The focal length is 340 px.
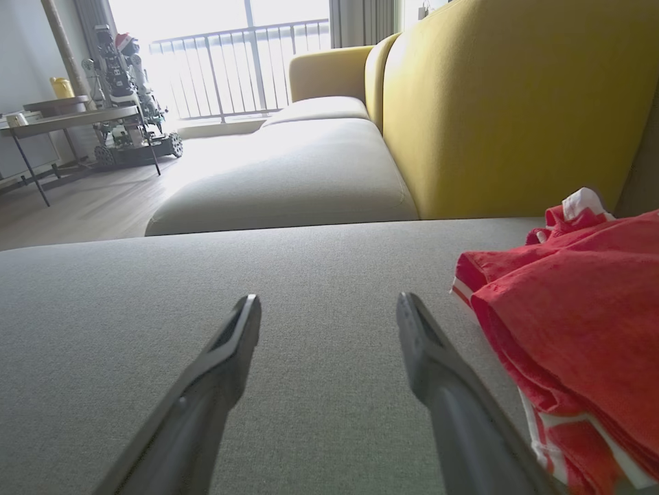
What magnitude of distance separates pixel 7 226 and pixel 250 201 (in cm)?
191.5

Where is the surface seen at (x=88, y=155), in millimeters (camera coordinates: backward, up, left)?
(-2846, 771, 2029)

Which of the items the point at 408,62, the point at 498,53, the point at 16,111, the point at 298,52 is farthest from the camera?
the point at 298,52

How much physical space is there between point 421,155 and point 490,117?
0.544 feet

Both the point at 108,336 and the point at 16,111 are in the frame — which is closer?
the point at 108,336

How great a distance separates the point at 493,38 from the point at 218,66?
384.9 cm

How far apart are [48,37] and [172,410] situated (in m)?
4.124

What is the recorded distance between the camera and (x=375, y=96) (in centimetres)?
169.1

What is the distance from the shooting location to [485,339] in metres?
0.246

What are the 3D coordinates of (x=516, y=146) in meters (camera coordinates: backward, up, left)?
(-0.542, 0.157, -0.291)

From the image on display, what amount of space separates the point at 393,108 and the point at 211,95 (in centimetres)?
332.3

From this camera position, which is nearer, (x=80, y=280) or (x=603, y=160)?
(x=80, y=280)

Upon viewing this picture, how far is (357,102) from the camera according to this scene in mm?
2226

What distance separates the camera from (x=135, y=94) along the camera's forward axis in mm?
2656

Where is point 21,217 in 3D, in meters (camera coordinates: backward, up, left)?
(-1.871, 0.173, 1.752)

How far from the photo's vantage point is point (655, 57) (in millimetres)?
469

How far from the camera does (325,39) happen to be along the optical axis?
11.698ft

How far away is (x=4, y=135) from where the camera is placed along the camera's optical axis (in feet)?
6.292

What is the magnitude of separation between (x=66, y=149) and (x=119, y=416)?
3.210 meters

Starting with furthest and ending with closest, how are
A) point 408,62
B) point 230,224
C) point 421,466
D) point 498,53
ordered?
point 408,62, point 230,224, point 498,53, point 421,466

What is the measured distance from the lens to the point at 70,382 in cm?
23.9

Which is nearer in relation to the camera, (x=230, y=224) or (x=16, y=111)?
(x=230, y=224)

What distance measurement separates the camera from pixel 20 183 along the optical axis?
8.331 feet
